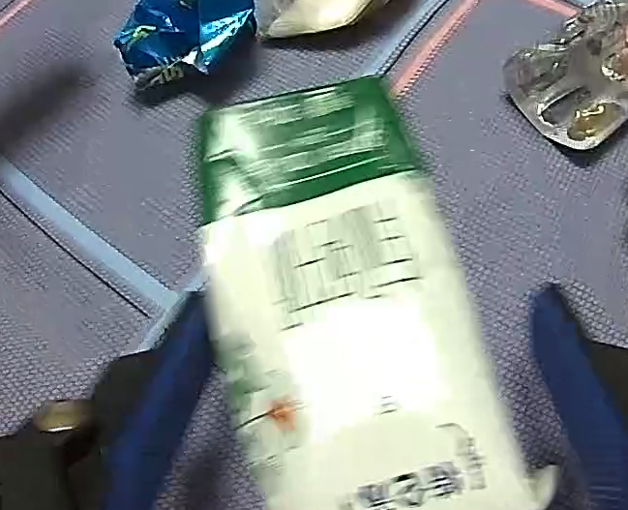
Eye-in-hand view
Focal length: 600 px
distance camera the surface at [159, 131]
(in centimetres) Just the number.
17.9
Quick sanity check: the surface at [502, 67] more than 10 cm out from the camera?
yes
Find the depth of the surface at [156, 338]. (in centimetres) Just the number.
15.0
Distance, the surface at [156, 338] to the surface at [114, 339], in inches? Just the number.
0.5
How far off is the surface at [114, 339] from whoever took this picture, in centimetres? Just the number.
15.1
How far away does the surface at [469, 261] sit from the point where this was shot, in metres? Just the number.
0.153
